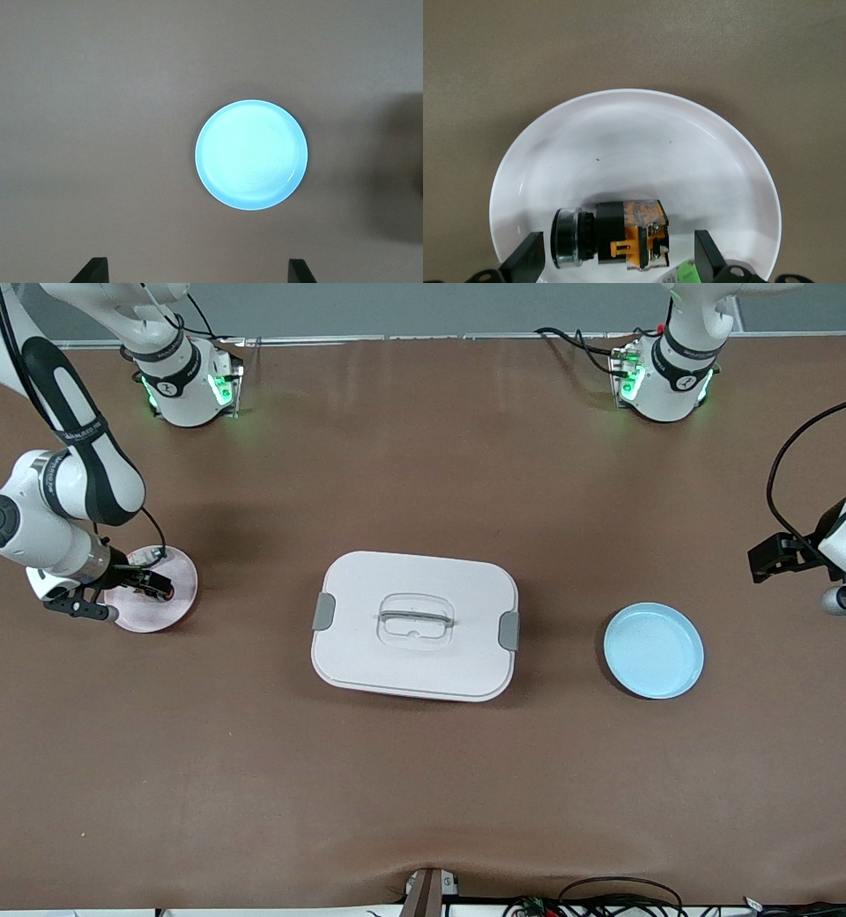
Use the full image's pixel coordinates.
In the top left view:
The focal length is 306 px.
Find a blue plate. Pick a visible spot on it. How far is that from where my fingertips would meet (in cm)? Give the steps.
Where the fingertips would meet: at (197, 275), depth ≈ 16.4 cm
Blue plate: at (252, 154), depth ≈ 51.5 cm
Ahead = object depth − fingertip depth = 51.5 − 16.4 = 35.1 cm
Right of the fingertips ≈ 6.9 cm
Down from the fingertips ≈ -7.1 cm
Distance = √(ahead² + right² + down²) = √(35.1² + 6.9² + (-7.1)²) = 36.5 cm
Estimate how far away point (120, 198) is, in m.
0.556
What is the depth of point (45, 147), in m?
0.547
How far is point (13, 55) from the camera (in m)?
0.520
